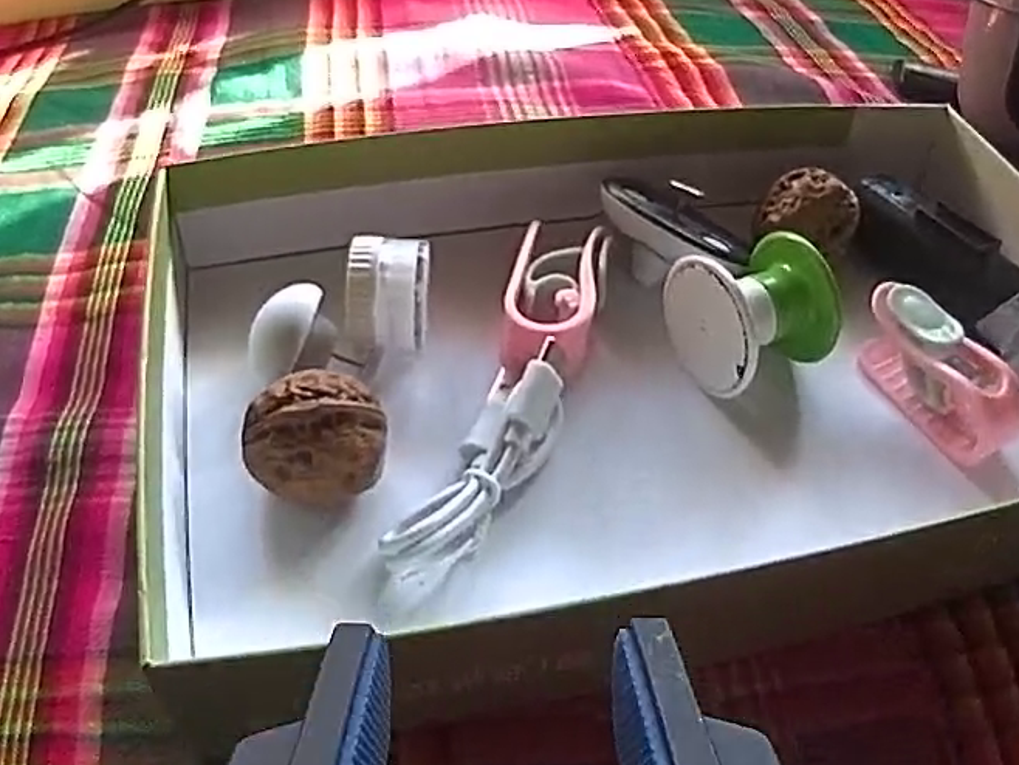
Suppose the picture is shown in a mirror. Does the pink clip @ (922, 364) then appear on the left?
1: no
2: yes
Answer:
2: yes
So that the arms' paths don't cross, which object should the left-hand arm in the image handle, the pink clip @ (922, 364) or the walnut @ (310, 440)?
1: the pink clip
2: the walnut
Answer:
2: the walnut
